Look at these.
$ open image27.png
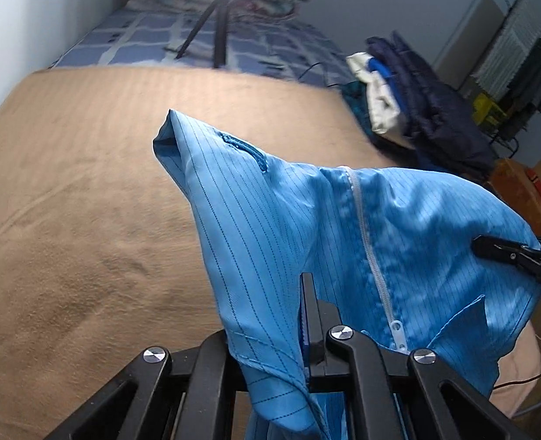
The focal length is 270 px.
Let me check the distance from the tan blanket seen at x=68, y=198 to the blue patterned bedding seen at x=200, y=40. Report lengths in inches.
Approximately 24.2 inches

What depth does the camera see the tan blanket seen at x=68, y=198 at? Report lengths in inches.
Approximately 9.3 inches

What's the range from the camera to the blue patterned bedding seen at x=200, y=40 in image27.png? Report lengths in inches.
Approximately 24.4 inches

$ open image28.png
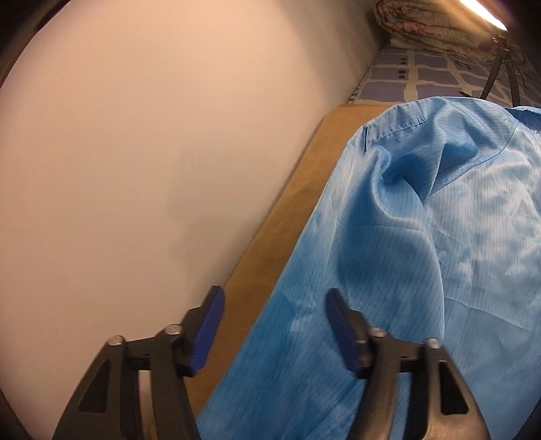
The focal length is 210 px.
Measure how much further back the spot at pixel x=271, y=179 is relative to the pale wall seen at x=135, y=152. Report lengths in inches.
Approximately 5.2 inches

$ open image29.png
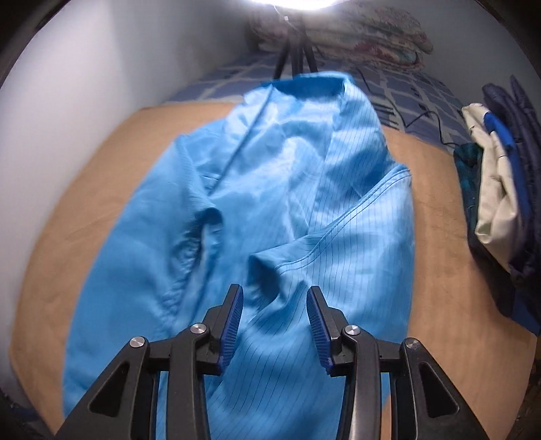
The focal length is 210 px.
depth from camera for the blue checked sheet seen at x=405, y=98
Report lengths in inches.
Approximately 14.7 inches

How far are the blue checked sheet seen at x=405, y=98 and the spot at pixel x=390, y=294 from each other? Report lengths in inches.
Approximately 21.2 inches

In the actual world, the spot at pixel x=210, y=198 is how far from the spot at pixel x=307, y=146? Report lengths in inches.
Approximately 5.0 inches

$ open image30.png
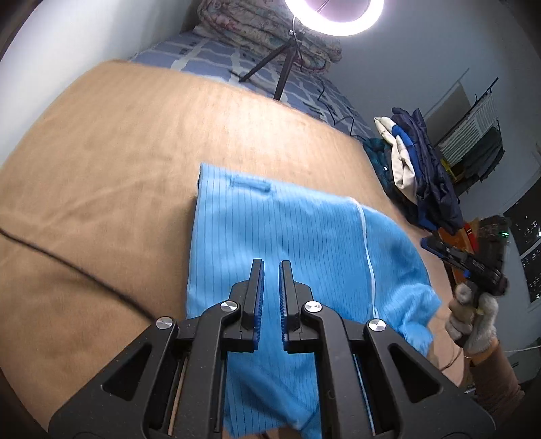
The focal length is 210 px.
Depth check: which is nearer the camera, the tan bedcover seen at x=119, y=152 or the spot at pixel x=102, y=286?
The spot at pixel x=102, y=286

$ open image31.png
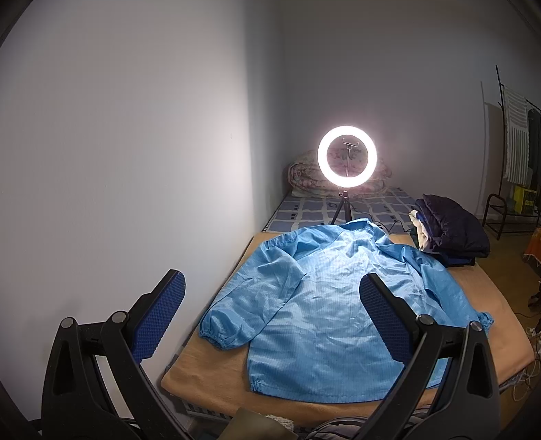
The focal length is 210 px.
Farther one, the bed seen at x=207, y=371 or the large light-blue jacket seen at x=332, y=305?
The large light-blue jacket

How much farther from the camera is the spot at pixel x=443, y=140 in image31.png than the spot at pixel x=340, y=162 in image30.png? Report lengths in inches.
46.1 inches

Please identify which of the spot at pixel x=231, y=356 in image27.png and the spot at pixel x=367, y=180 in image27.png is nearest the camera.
The spot at pixel x=231, y=356 in image27.png

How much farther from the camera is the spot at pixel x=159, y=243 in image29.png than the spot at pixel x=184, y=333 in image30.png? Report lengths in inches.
4.5 inches

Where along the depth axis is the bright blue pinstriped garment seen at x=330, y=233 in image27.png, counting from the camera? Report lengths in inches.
Approximately 6.5 inches

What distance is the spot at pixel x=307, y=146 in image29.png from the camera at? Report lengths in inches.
Approximately 8.9 inches

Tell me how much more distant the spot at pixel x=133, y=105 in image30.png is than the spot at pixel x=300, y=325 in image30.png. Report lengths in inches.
Approximately 5.9 inches

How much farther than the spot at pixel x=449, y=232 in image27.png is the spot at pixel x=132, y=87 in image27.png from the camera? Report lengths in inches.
Approximately 9.3 inches

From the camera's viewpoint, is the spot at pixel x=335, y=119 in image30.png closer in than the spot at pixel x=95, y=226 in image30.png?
Nope

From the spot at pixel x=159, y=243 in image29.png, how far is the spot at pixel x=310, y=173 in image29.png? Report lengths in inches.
Approximately 6.6 inches

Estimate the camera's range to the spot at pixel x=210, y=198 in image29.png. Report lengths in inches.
Approximately 7.9 inches

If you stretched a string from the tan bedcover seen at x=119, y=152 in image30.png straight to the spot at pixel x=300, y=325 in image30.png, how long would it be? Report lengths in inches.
Approximately 9.4 inches

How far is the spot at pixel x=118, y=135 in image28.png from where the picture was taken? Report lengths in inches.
Approximately 5.0 inches

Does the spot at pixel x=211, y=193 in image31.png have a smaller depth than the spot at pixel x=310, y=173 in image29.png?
Nope

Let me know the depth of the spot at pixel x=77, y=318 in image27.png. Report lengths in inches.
Approximately 7.0 inches

